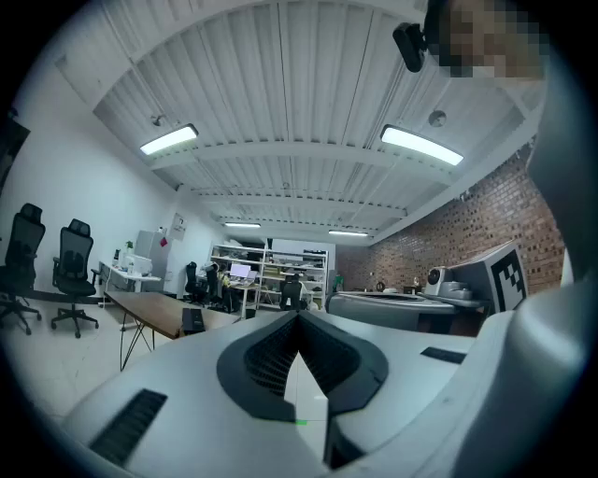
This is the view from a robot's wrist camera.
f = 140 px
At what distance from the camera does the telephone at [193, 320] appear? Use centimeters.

61.2 centimeters or so.

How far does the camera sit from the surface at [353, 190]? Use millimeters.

2667 millimeters.

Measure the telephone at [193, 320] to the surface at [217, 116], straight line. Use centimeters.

Around 218.2 centimeters.

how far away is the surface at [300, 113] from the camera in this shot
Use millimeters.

The camera is 1330 millimeters from the surface at [300, 113].

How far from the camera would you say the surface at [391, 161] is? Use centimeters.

It's roughly 165.4 centimeters from the lens.

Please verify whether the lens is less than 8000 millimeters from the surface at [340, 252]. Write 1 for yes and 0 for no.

1

